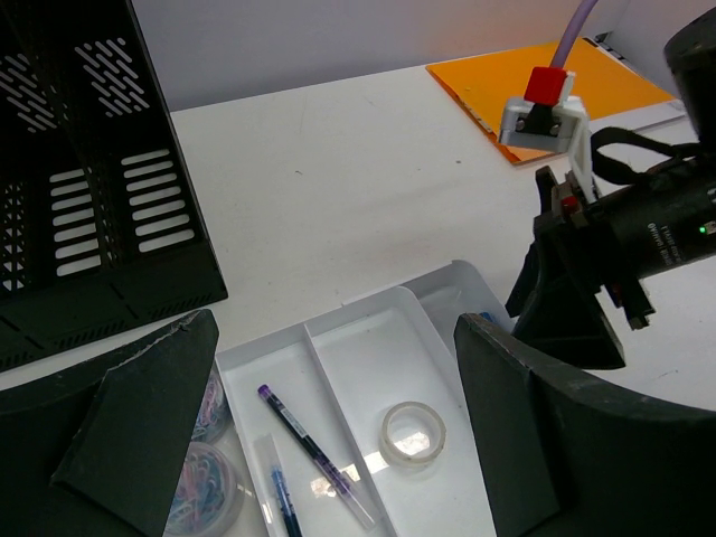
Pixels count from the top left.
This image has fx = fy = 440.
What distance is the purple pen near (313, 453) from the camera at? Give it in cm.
35
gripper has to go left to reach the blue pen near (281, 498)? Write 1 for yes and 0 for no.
1
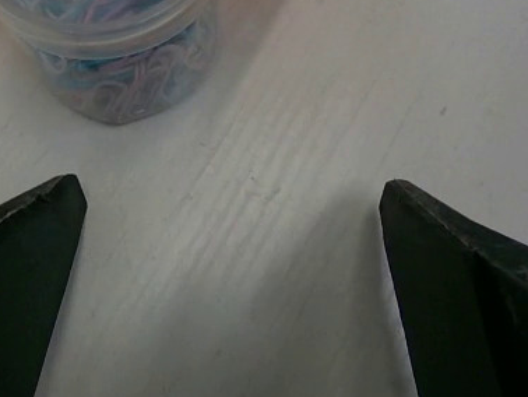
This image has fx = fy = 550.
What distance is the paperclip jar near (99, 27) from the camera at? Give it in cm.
12
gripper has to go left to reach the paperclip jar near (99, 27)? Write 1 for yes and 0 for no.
1
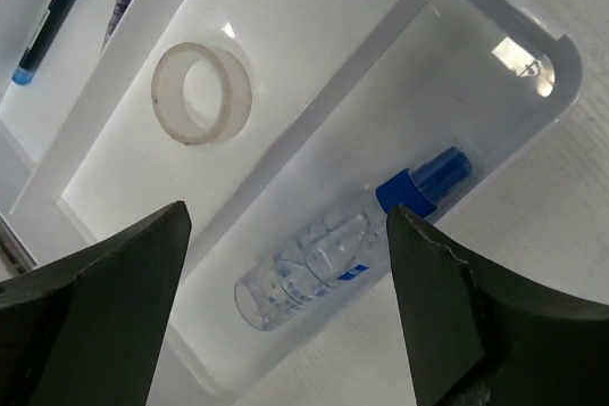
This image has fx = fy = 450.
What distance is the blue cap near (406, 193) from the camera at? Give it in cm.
18
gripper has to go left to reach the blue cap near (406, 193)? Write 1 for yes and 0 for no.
0
